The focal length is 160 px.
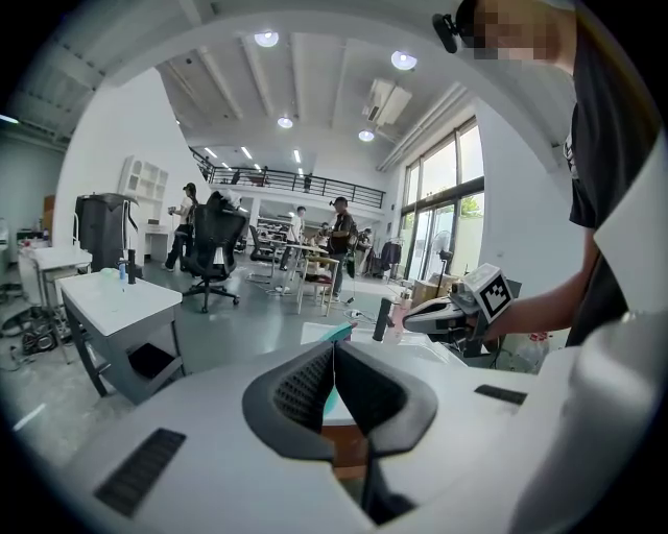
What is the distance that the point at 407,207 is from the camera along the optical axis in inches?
204.81

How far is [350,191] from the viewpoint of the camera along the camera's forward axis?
6.262m

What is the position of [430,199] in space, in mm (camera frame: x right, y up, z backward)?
(2815, 1918, -3972)

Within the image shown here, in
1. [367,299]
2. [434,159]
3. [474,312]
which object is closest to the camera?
[474,312]

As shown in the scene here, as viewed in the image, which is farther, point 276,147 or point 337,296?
point 276,147

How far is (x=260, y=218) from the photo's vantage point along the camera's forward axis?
598.8 cm

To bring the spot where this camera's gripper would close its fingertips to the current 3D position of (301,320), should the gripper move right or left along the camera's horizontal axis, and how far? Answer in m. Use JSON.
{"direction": "left", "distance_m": 0.368}

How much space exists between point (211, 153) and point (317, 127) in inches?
227.80

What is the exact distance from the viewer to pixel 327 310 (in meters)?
1.970

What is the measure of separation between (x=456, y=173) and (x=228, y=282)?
214.87 inches

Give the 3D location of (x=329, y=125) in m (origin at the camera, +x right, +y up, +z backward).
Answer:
(-0.190, 6.090, -5.520)

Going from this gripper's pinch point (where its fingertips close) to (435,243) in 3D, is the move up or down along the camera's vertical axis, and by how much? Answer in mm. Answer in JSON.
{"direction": "up", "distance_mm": 631}

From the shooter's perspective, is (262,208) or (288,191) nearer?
(288,191)

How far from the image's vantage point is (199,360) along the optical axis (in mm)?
756

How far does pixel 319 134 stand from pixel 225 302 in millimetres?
7372

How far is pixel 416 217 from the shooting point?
4.655 metres

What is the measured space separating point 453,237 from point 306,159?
21.235 ft

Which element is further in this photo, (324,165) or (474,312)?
(324,165)

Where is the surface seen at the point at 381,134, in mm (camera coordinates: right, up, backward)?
(1726, 4762, -4591)

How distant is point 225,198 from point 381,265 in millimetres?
5186

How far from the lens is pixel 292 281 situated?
3190mm

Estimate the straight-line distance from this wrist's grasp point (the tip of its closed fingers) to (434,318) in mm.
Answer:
199

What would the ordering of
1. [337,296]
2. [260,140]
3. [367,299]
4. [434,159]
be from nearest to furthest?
[337,296] < [367,299] < [434,159] < [260,140]

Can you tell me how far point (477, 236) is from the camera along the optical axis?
2507 millimetres

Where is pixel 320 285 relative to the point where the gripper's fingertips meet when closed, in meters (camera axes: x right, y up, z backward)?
(-0.155, -0.176, -1.696)

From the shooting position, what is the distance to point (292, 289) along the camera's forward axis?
267.0cm

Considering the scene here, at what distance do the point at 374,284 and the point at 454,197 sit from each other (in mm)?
3137
